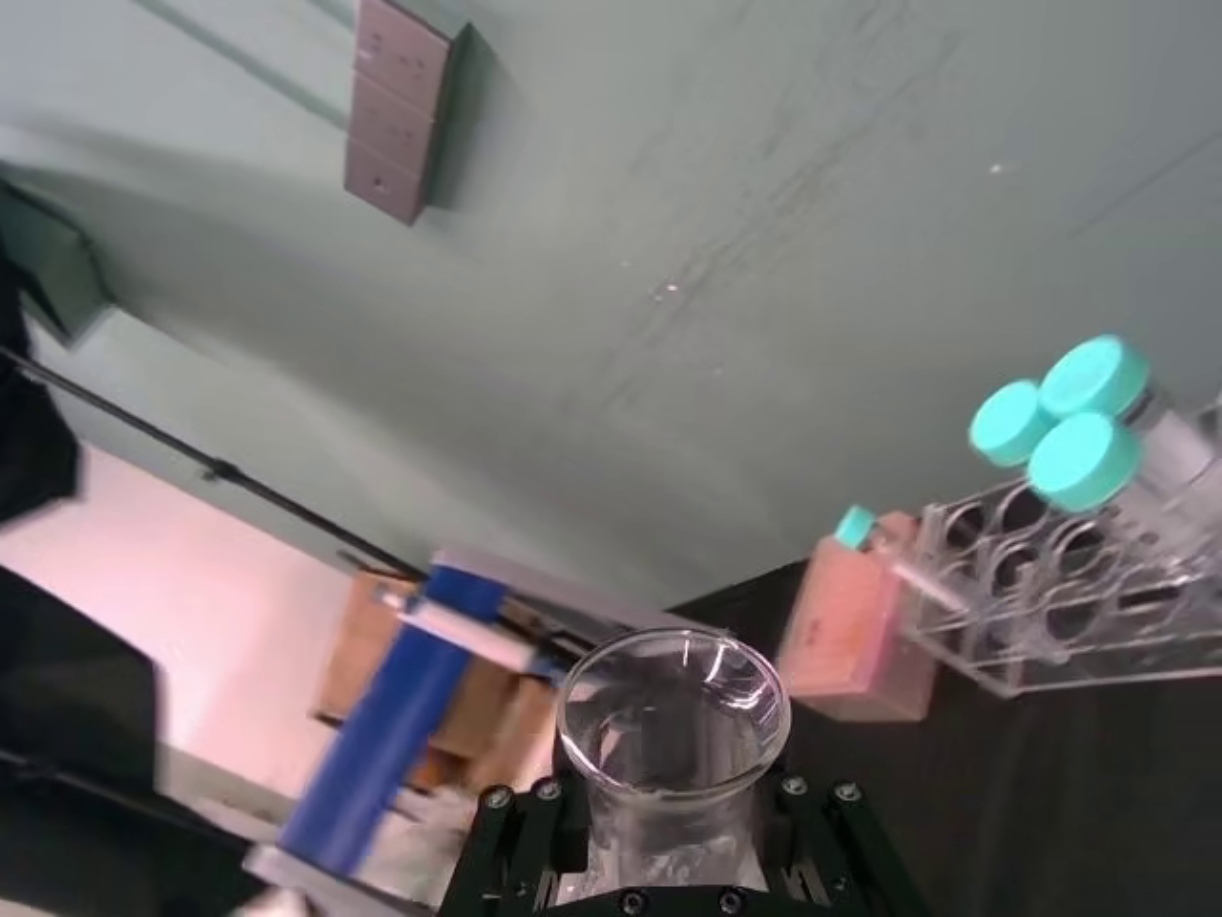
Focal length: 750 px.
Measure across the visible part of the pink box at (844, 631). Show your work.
Physical size: about 9.8 cm
Edges: (791, 614), (934, 661)
Apparent size = sqrt((934 - 791)^2 + (661 - 614)^2) = 151 px
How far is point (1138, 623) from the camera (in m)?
0.316
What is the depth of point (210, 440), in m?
1.997
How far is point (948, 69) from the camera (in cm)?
56.0
